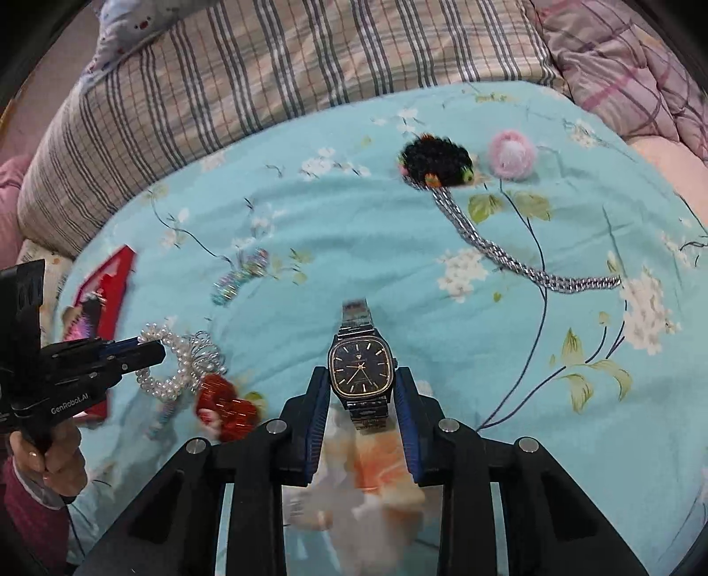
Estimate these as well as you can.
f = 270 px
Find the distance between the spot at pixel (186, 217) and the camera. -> approx. 32.3 cm
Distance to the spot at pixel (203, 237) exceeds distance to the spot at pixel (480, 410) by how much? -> approx. 17.9 cm
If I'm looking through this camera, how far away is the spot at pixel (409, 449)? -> approx. 7.9 cm
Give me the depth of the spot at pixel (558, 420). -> approx. 9.7 cm
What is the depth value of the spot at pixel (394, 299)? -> approx. 16.9 cm
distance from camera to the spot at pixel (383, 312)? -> approx. 16.7 cm
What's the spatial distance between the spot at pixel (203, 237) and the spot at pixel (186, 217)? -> approx. 7.4 cm
